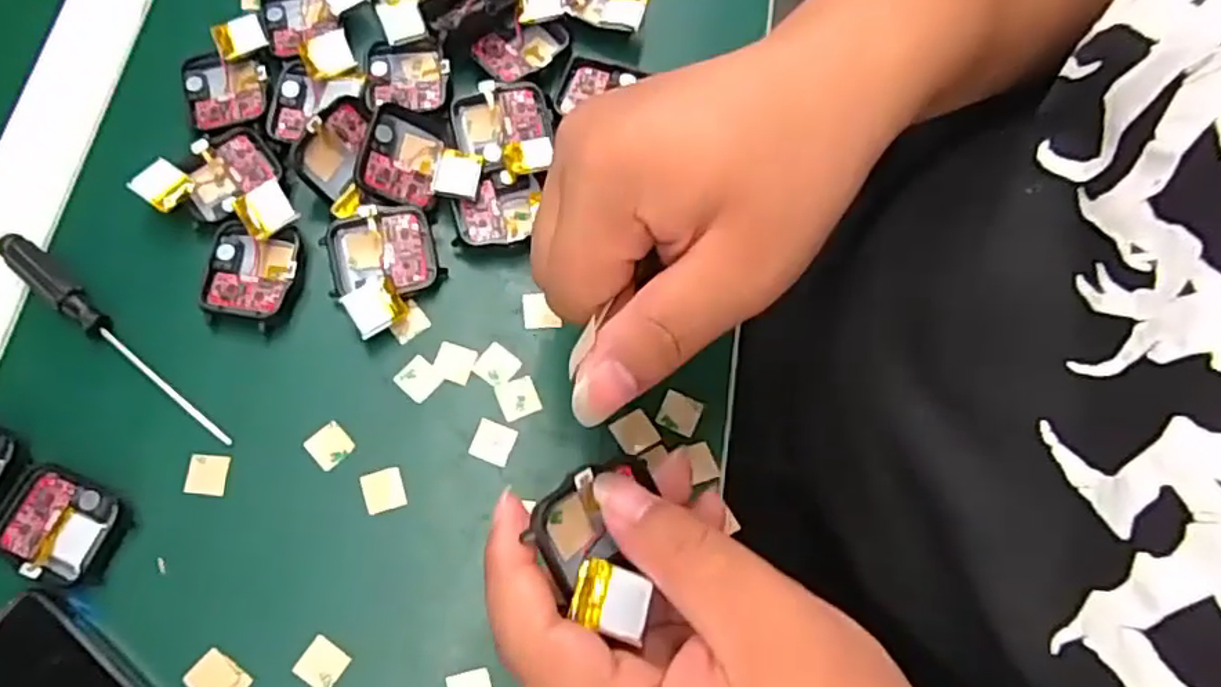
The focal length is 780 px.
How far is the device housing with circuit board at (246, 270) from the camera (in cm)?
32.5
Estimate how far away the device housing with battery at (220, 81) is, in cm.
35.2
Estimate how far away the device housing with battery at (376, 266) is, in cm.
32.4
